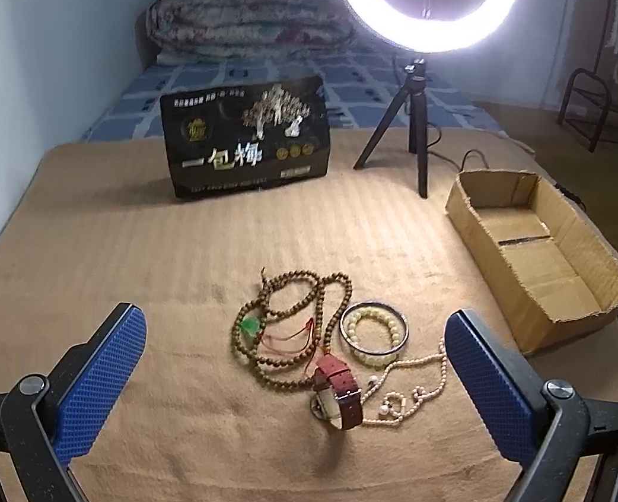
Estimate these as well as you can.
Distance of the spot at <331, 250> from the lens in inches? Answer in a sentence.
The spot at <331, 250> sits about 18 inches away.

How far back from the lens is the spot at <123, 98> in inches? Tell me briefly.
Somewhere near 34 inches.

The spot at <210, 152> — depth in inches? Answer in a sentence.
The camera is 19 inches from the spot at <210, 152>.

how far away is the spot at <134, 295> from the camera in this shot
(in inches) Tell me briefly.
Looks like 15 inches.

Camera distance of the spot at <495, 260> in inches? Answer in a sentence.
The camera is 15 inches from the spot at <495, 260>.

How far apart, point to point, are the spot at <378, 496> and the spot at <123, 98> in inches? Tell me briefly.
Somewhere around 41 inches.

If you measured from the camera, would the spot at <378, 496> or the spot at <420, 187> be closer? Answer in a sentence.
The spot at <378, 496> is in front.

